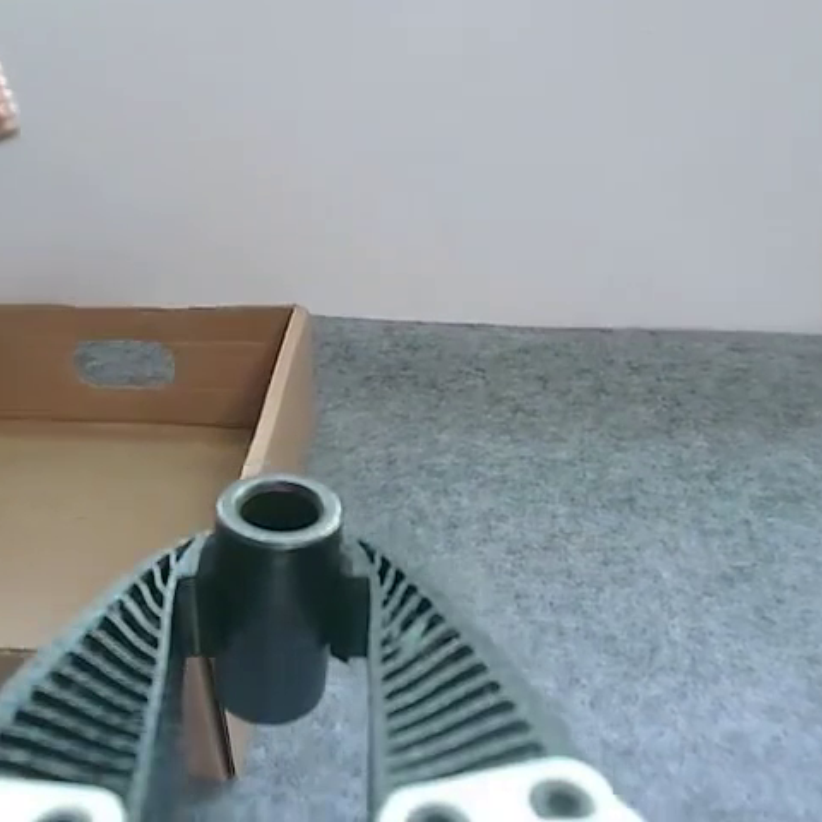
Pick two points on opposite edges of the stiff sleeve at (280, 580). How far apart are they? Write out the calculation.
True size ≈ 4.0 cm
Edges: (280, 475), (280, 723)
Size in pixels = 723 − 475 = 248 px
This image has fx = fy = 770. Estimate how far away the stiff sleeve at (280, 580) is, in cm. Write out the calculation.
Depth = focal length × true size ÷ size in pixels = 770 × 4.0 ÷ 248 = 12.4 cm
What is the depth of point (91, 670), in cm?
9.4
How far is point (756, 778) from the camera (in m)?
0.227
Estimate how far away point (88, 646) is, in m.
0.098
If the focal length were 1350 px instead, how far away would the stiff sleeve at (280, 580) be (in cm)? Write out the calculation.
Depth = focal length × true size ÷ size in pixels = 1350 × 4.0 ÷ 248 = 21.8 cm
